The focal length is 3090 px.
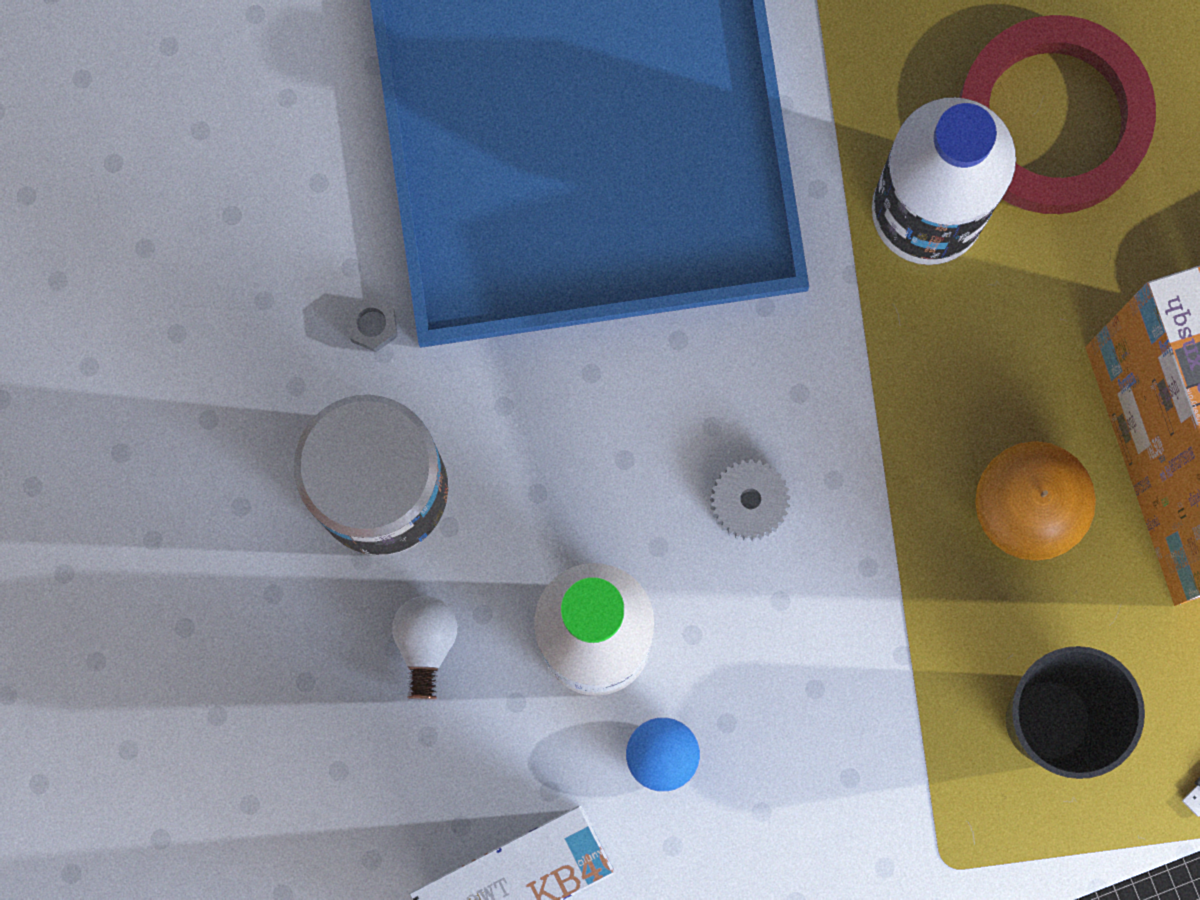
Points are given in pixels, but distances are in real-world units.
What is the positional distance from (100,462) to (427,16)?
0.307 metres

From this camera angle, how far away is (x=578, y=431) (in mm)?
1694

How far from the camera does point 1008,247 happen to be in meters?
1.705

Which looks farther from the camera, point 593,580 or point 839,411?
point 839,411

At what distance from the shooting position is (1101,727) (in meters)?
1.637

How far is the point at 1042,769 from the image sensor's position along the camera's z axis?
1.669m

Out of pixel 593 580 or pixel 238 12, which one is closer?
pixel 593 580

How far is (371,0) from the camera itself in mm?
1709

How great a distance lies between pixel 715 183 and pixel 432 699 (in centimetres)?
32.4

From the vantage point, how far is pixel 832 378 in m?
1.697

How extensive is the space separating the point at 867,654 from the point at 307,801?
314mm

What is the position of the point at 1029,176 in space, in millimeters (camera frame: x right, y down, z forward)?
(234, -149, 1685)

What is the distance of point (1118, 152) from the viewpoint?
1687mm

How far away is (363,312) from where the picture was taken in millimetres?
1696

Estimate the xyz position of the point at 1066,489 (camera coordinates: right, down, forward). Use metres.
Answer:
(0.246, 0.021, 1.630)

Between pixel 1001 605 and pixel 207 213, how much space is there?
0.487 metres
